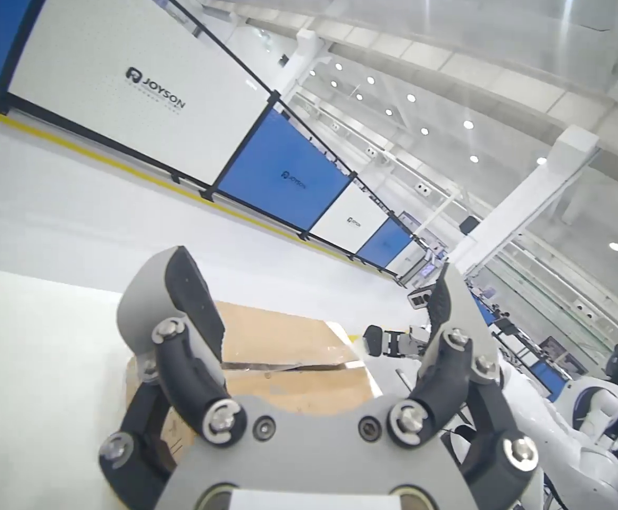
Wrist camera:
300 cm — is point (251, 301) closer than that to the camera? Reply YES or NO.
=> YES
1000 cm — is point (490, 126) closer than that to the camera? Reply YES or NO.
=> YES
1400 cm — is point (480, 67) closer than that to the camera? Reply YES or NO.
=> YES
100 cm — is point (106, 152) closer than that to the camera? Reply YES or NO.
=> NO
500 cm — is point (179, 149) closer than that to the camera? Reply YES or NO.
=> YES
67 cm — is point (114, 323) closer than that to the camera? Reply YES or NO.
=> YES
